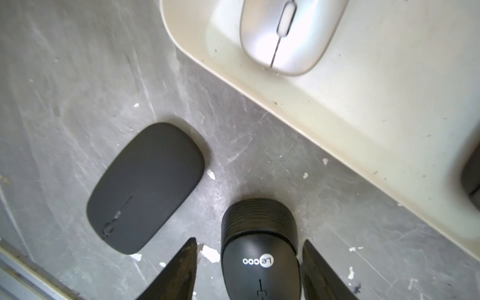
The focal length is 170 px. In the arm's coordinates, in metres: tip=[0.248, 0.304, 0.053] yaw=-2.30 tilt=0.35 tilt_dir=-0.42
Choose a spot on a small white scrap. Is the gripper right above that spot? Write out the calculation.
Small white scrap: at (210, 253)
Going straight down, the gripper lands at: (252, 228)
Gap right in the picture ≈ -0.039 m
Gap up in the picture ≈ -0.044 m
Picture right, in the arm's axes = (cos(yaw), sin(yaw)) = (cos(-2.30), sin(-2.30)) = (-0.666, -0.746)
Picture up, in the arm's axes = (-sin(yaw), cos(yaw)) = (0.746, -0.666)
Move = gap right × picture right + gap up × picture up = -0.039 × (-0.666, -0.746) + (-0.044) × (0.746, -0.666) = (-0.007, 0.058) m
New position = tip + move = (0.248, 0.304) + (-0.007, 0.058) = (0.241, 0.362) m
Distance to move = √((-0.007)² + 0.058²) = 0.058 m
Lined up (within 0.02 m)? 0.058 ≥ 0.02, so no
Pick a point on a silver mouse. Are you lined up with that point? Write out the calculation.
Silver mouse: at (287, 30)
Going straight down, the gripper lands at: (252, 228)
Gap right in the picture ≈ 0.019 m
Gap up in the picture ≈ 0.116 m
Picture right, in the arm's axes = (cos(yaw), sin(yaw)) = (cos(-2.30), sin(-2.30)) = (-0.666, -0.746)
Picture up, in the arm's axes = (-sin(yaw), cos(yaw)) = (0.746, -0.666)
Move = gap right × picture right + gap up × picture up = 0.019 × (-0.666, -0.746) + 0.116 × (0.746, -0.666) = (0.074, -0.091) m
New position = tip + move = (0.248, 0.304) + (0.074, -0.091) = (0.322, 0.213) m
Distance to move = √(0.074² + (-0.091)²) = 0.117 m
Lined up (within 0.02 m)? 0.117 ≥ 0.02, so no
